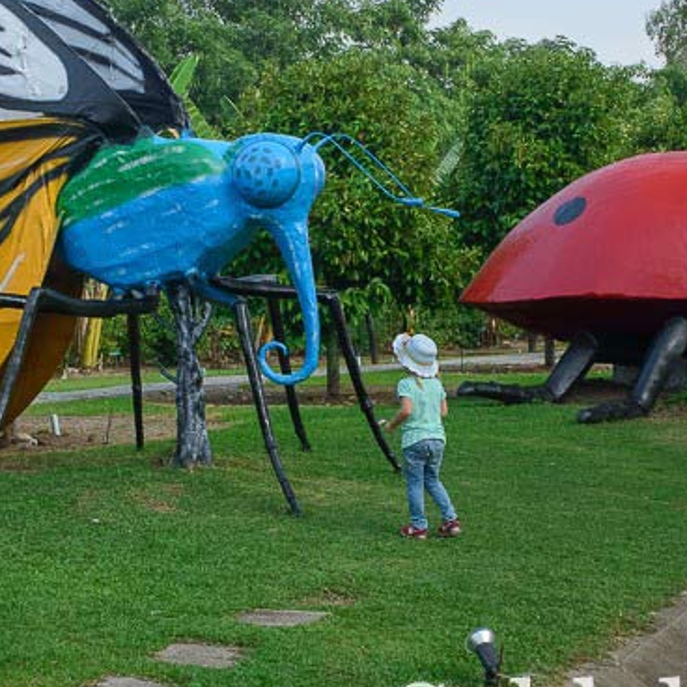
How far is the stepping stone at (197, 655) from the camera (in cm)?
575.8
